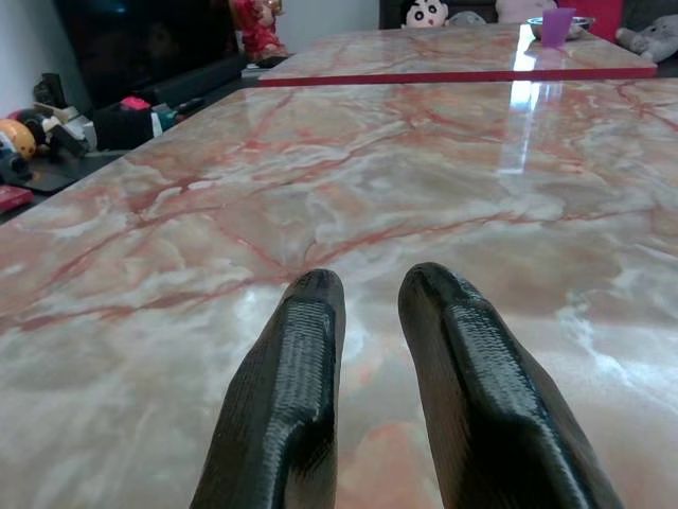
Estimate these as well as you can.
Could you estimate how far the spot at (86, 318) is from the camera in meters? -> 0.293 meters
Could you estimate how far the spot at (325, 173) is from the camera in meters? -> 0.480 meters
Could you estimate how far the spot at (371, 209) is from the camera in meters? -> 0.398 meters
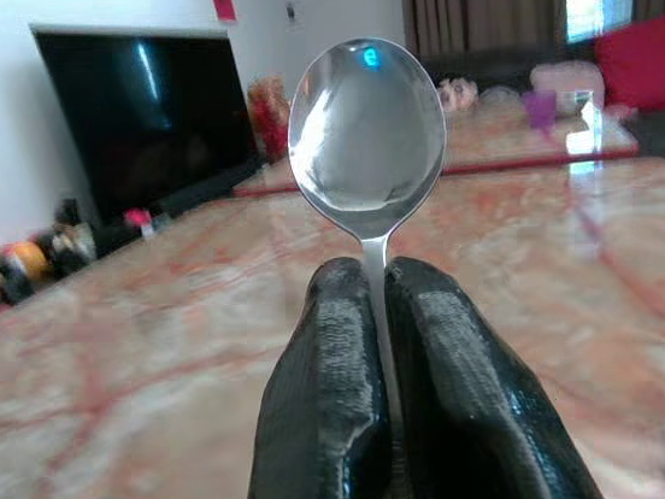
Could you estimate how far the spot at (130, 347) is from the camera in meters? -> 0.495 meters
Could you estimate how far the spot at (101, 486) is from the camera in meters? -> 0.316 meters
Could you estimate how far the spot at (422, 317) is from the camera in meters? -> 0.071 meters
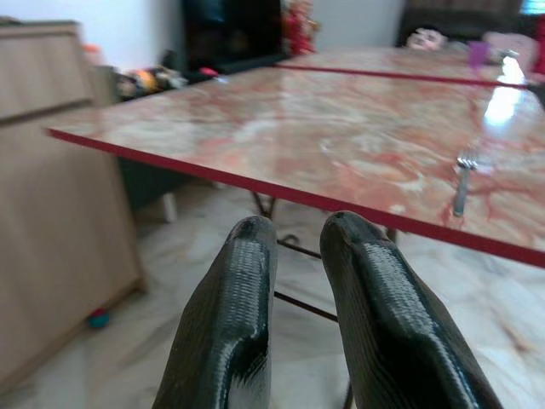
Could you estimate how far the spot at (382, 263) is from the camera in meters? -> 0.067 meters
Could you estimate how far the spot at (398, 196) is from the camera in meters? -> 0.397 meters
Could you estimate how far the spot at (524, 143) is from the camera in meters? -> 0.554 meters
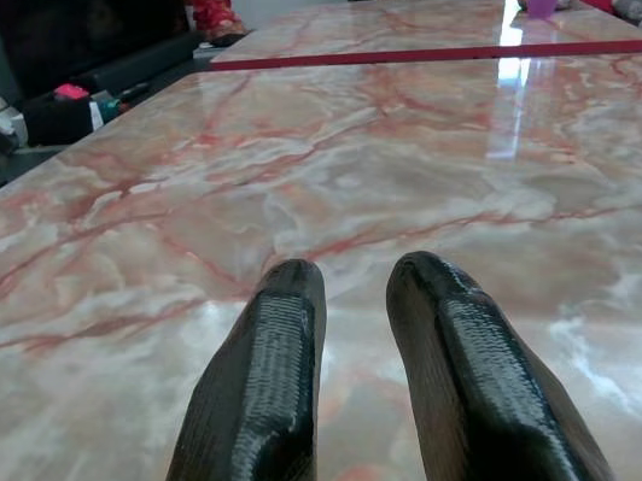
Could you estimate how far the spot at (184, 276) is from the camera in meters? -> 0.339 meters
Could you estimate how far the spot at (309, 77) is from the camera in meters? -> 0.810 meters
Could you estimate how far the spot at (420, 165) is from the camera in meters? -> 0.462 meters
